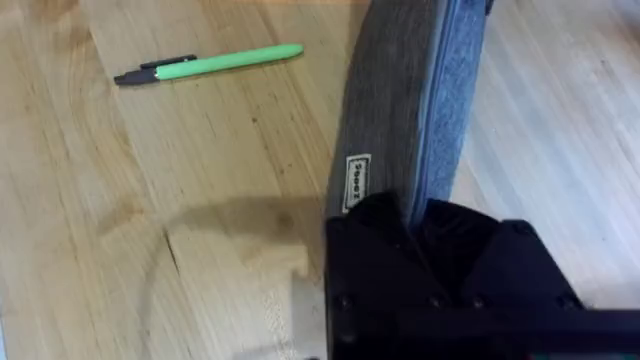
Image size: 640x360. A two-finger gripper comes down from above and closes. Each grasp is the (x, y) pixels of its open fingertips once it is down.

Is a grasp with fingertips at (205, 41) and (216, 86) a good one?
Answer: Yes

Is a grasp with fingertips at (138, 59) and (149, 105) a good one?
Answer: No

